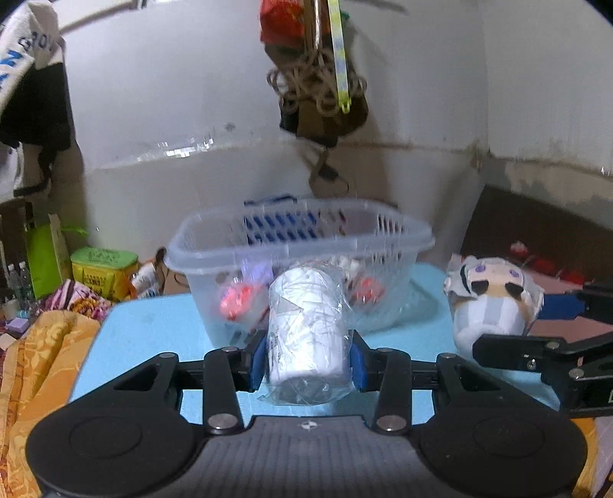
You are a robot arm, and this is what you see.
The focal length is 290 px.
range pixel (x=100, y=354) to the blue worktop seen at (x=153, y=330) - 0.085 metres.
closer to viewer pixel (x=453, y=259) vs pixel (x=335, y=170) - Pixel (x=335, y=170).
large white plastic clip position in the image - Large white plastic clip not found.
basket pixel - (x=299, y=245)
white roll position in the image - (x=307, y=330)
